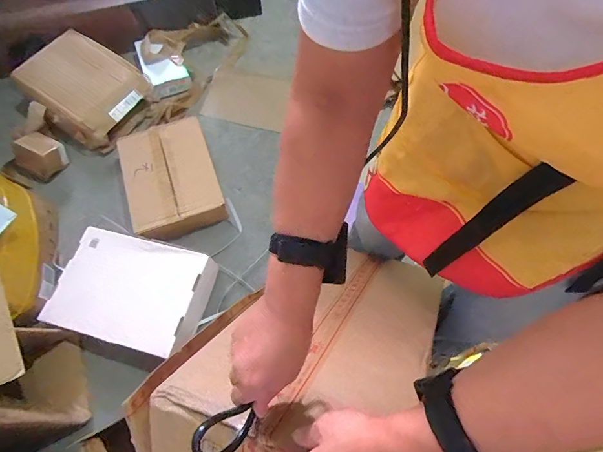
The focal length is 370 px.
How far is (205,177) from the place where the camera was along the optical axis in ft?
3.873

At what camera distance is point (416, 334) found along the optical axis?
0.628 m

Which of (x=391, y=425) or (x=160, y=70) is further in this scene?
(x=160, y=70)

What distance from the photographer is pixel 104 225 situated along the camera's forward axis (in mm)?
1158

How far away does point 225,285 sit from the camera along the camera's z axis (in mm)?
1062

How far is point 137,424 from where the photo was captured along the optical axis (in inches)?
19.93

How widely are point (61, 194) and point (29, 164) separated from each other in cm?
17.5

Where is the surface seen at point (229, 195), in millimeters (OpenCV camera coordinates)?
(-225, -93, 1152)

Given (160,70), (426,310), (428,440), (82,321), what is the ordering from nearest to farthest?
(428,440)
(426,310)
(82,321)
(160,70)

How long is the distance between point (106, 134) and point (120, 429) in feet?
2.941

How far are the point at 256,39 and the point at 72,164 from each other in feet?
2.646

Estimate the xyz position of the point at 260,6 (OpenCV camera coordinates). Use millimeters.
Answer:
(-163, -878, 1482)

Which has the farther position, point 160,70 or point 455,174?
point 160,70

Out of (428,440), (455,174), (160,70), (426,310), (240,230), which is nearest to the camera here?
(428,440)

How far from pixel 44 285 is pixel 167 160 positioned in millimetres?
496

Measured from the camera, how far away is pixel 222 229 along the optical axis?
1.120 metres

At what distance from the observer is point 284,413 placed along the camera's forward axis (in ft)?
1.394

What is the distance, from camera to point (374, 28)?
0.248 meters

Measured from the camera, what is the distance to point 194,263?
3.279 ft

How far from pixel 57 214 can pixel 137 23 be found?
2.407 feet

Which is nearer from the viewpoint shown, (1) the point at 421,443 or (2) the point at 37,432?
(1) the point at 421,443

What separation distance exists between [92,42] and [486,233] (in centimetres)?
147.5

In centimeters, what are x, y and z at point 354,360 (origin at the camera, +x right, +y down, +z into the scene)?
(7.6, 19.2, 53.0)
